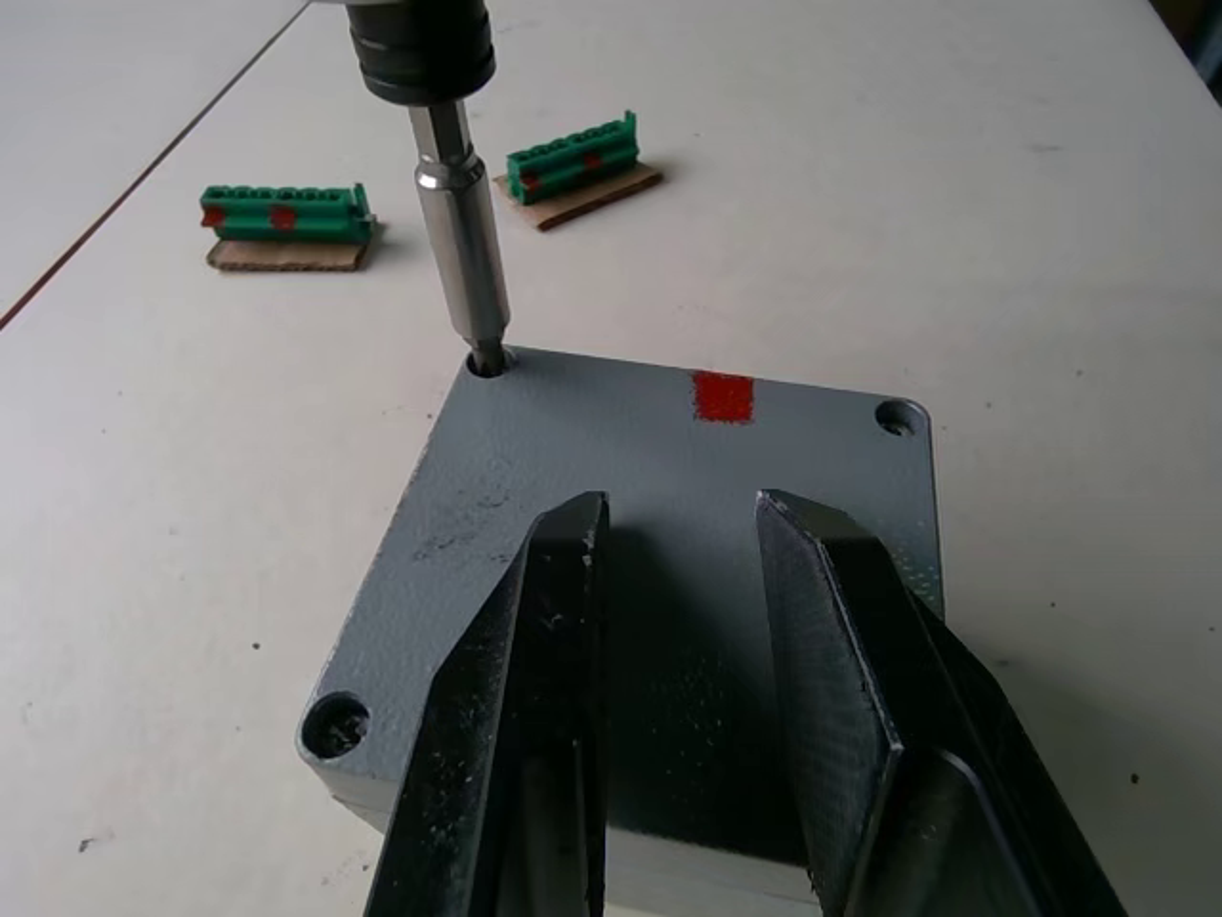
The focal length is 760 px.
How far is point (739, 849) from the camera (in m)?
0.074
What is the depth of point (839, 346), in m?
0.207
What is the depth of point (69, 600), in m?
0.159
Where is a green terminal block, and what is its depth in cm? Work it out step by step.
Location: (566, 163)
Endpoints: (566, 138), (583, 184)
Span in the image = sqrt((583 - 566)^2 + (184 - 138)^2) = 49 px
Physical span ≈ 1.5 cm
Distance from the camera = focal length * physical span / span in the image = 760 * 1.5 / 49 = 23.3 cm
